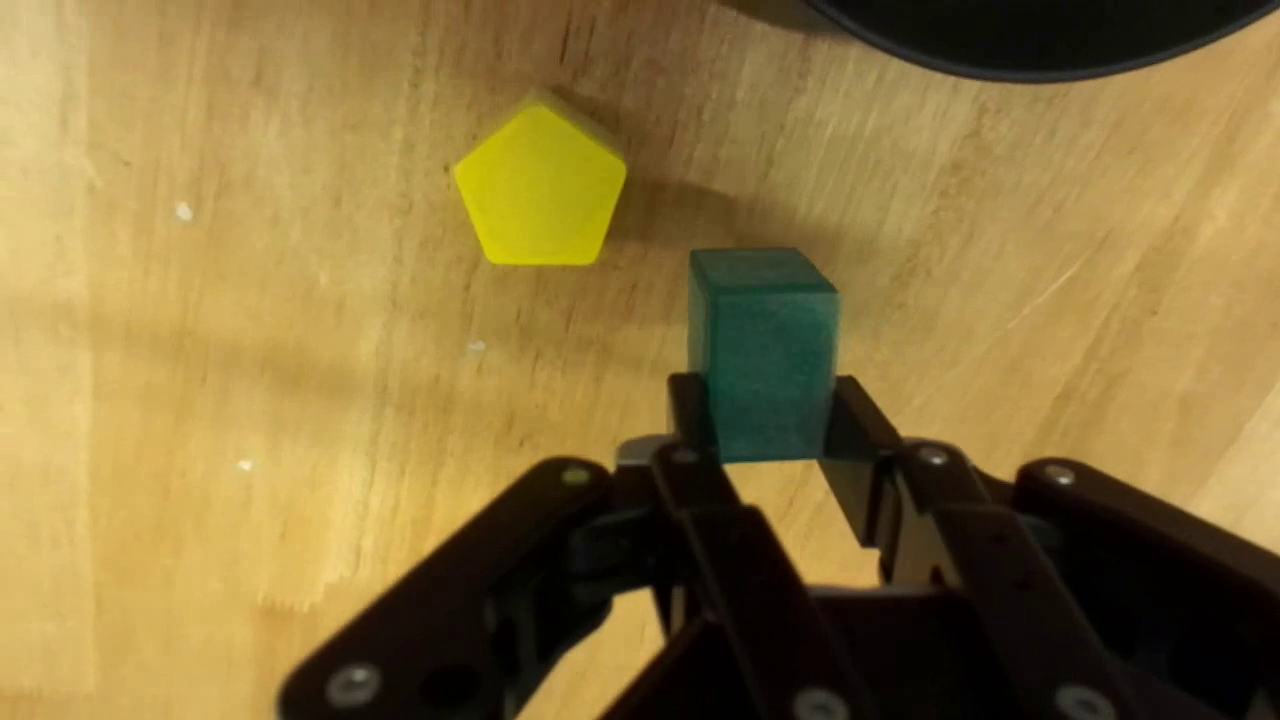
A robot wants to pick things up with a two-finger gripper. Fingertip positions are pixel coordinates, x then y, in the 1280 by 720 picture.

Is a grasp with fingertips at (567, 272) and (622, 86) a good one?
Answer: Yes

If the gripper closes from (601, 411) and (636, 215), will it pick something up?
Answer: No

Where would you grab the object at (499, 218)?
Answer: [[433, 132], [651, 191]]

